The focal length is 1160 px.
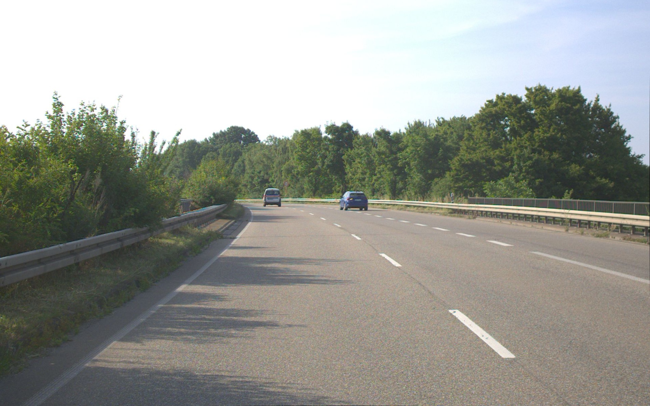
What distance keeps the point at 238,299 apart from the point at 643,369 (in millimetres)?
7217

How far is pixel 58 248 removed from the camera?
537 inches

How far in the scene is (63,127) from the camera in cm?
1999

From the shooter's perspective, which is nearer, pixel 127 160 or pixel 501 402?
pixel 501 402

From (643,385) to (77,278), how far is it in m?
9.12

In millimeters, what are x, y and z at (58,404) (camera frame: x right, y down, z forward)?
(-1839, 1421, 8080)

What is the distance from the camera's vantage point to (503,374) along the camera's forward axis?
9.53m

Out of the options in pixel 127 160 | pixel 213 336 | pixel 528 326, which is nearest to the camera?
pixel 213 336

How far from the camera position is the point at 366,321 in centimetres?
1335

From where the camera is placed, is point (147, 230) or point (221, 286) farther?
point (147, 230)

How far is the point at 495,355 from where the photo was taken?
1069cm

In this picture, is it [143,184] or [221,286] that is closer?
[221,286]

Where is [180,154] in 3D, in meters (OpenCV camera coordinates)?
(-3.09, -0.95, 25.23)

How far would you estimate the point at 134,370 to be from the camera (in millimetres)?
9776

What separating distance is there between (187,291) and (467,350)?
7.00m

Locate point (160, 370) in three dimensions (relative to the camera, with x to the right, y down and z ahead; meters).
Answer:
(-1.35, 1.42, 9.67)

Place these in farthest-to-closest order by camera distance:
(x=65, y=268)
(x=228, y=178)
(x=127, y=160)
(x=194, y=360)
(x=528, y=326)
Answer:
(x=228, y=178) → (x=127, y=160) → (x=65, y=268) → (x=528, y=326) → (x=194, y=360)

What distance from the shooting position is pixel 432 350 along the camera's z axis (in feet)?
36.1

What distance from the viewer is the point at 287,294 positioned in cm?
1659

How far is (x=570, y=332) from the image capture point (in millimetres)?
12291

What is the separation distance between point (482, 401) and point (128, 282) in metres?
8.42

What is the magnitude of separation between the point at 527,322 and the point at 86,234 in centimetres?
659

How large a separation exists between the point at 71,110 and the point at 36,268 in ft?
24.0
